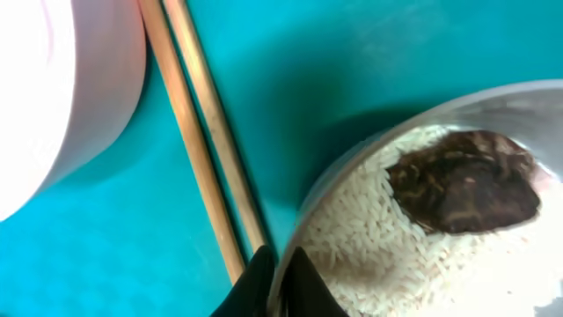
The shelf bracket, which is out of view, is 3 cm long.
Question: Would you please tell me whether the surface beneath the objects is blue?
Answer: Yes, it is blue.

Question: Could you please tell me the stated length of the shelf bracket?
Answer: 3 cm

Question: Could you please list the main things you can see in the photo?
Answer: Two thin sticks, a white container, a round container of rice-like grains with a dark brown lump, black gripper tips, a blue surface

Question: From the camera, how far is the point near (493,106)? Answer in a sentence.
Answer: The camera's distance to the point near (493,106) comes out to 89 millimetres.

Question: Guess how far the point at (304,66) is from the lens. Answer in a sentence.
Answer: From where the picture was taken, the point at (304,66) is about 105 millimetres away.

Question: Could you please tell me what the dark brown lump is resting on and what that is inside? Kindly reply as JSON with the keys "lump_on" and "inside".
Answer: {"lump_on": "white rice-like grains", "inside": "round pale container"}

